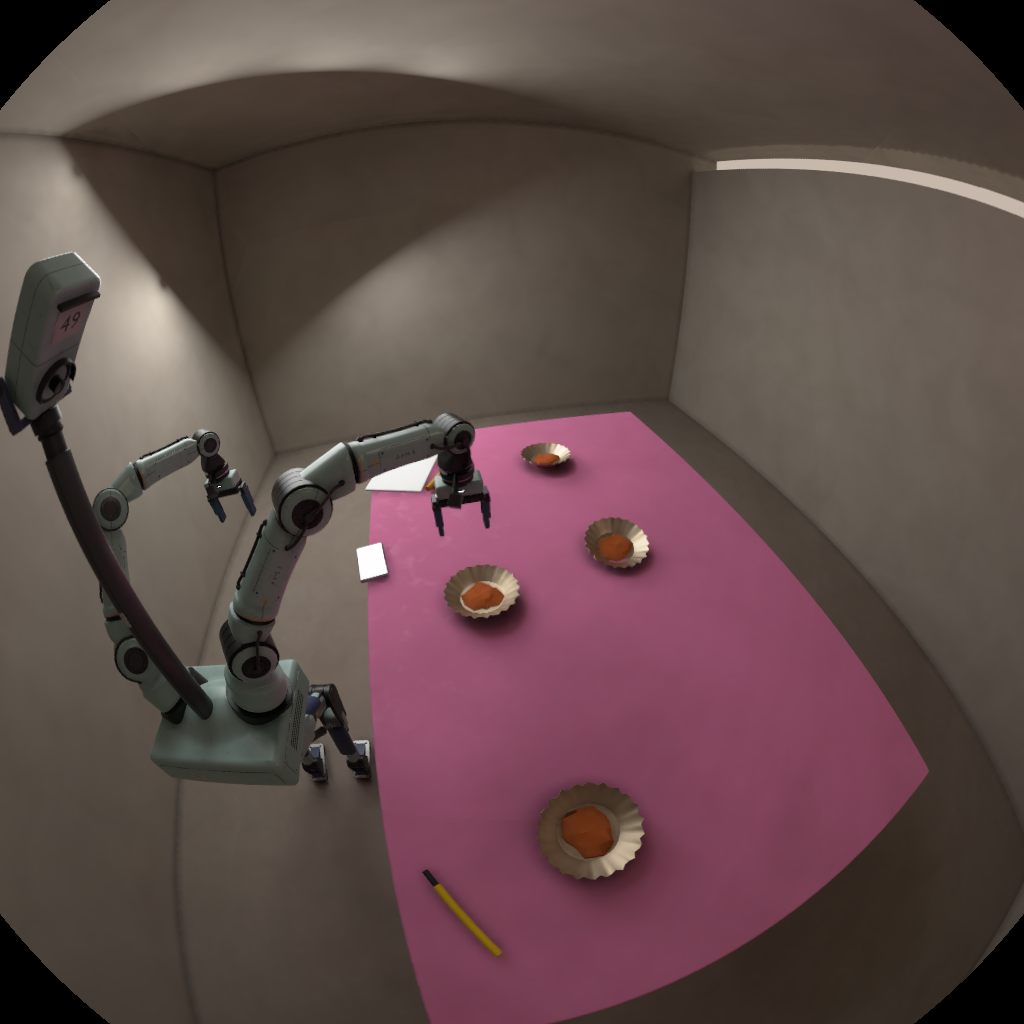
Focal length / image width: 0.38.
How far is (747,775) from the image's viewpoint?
0.57 m

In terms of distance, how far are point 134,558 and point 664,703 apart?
205.8cm

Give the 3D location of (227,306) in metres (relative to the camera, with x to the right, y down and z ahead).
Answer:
(-2.171, -1.568, 2.151)

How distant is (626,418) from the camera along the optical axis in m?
1.77

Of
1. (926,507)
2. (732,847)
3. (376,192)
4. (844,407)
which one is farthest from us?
(376,192)

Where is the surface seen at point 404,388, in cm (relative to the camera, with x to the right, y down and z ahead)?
(-90.3, -103.8, 310.5)

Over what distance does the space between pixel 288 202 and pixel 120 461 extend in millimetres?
2174

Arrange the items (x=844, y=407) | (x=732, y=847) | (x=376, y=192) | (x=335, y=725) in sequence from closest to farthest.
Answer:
1. (x=732, y=847)
2. (x=335, y=725)
3. (x=844, y=407)
4. (x=376, y=192)

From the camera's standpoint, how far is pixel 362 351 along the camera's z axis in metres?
2.81

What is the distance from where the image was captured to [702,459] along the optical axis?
9.488 feet

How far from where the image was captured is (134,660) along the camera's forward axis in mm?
510

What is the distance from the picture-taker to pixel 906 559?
148.2 cm

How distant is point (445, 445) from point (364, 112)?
263.5 cm

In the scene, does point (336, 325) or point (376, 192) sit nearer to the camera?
point (376, 192)

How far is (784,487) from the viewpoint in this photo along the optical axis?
2498mm

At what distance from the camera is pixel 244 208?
1.79m

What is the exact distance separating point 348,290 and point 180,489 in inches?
73.75

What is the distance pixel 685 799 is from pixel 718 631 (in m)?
0.43

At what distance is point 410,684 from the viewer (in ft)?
2.57

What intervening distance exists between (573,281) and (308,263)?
2124mm

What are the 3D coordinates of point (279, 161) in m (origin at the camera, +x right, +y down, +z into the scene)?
(-1.677, -2.528, 1.653)

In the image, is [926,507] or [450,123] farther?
[450,123]

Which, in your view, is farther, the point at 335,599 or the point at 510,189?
the point at 510,189
